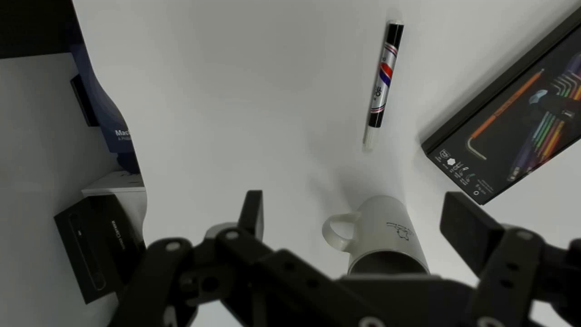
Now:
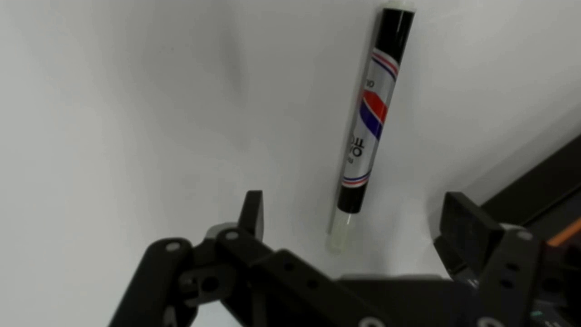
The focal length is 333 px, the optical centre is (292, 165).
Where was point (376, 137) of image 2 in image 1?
[387, 85]
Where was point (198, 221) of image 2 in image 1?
[292, 138]
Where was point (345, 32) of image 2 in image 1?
[371, 34]
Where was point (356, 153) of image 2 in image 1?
[377, 94]
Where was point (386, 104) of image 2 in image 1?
[392, 69]
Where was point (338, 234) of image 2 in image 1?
[369, 140]
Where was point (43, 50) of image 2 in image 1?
[222, 49]
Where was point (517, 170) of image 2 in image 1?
[462, 102]
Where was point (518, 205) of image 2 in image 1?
[459, 117]
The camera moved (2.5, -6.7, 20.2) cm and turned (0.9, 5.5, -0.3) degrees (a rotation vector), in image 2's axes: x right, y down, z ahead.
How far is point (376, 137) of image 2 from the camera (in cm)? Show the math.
Match in image 1: (387, 85)
Lens distortion: small
Corrected for the turn = (387, 85) rotated by (-0.9, -5.5, 0.3) degrees = (353, 93)
Shift in y = 93 - 137 = -44 px
Pixels from centre = 93 - 165 = -72 px
Depth = (focal length * move down - pixels from centre * move ahead) / shift = (333 * (-6.7) - (-72) * 20.2) / (-44) = (-2231.1 - (-1454.4)) / (-44) = -776.7 / (-44) = 17.7 cm
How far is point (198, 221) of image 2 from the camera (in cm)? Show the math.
Match in image 1: (292, 138)
Lens distortion: small
Corrected for the turn = (292, 138) rotated by (-0.9, -5.5, 0.3) degrees = (260, 143)
Shift in y = 143 - 221 = -78 px
Pixels from centre = 143 - 165 = -22 px
Depth = (focal length * move down - pixels from centre * move ahead) / shift = (333 * (-6.7) - (-22) * 20.2) / (-78) = (-2231.1 - (-444.4)) / (-78) = -1786.7 / (-78) = 22.9 cm
